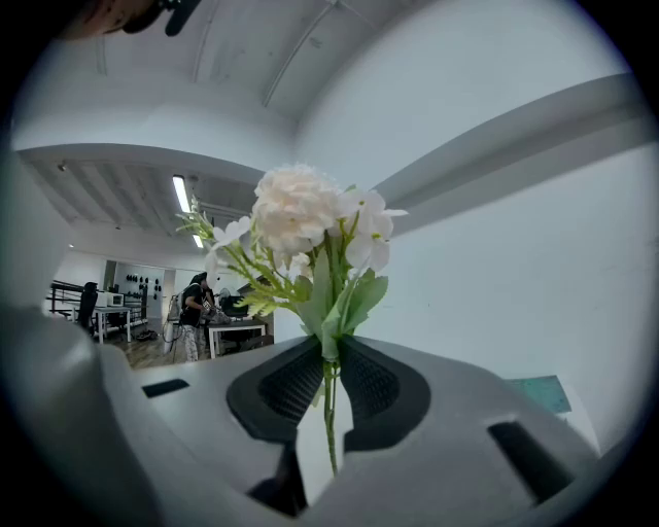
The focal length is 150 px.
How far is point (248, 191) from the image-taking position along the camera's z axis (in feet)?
8.78

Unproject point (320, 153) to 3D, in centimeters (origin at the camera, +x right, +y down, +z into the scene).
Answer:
(-6.7, -69.3, 90.4)

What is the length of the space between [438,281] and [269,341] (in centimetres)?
166.3

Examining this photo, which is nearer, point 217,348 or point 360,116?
point 360,116

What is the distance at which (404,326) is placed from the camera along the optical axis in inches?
21.47

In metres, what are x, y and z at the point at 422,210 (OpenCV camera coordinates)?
(0.350, -0.187, 0.529)

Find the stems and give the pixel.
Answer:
[330, 396]

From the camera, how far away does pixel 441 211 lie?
1.550 feet

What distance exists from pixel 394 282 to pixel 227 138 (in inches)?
64.98

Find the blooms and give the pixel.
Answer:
(300, 211)

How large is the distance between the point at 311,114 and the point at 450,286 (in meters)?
1.77

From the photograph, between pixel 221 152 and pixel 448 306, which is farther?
pixel 221 152

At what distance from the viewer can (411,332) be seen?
0.52 m

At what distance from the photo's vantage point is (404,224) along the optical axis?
59.2 centimetres

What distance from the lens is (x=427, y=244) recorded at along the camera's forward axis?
509 millimetres

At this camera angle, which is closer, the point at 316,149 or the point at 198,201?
the point at 316,149

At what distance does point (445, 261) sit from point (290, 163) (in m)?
1.49

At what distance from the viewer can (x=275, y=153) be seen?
1.25 m

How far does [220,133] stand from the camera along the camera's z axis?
0.94m
